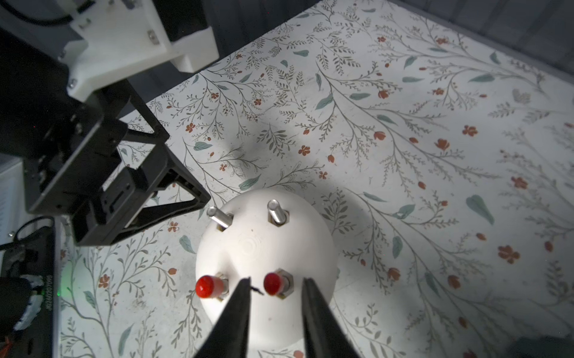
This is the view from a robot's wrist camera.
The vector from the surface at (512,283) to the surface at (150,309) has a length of 37.8 centimetres.
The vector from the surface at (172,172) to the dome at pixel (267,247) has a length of 7.3 centimetres.
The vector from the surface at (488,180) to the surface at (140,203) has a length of 34.3 centimetres.
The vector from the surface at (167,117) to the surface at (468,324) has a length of 48.3 centimetres.
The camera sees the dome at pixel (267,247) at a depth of 13.1 centimetres.
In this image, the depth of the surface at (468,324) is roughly 18.3 centimetres.
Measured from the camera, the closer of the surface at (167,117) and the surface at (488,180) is the surface at (488,180).
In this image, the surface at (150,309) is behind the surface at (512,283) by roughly 4.6 centimetres.
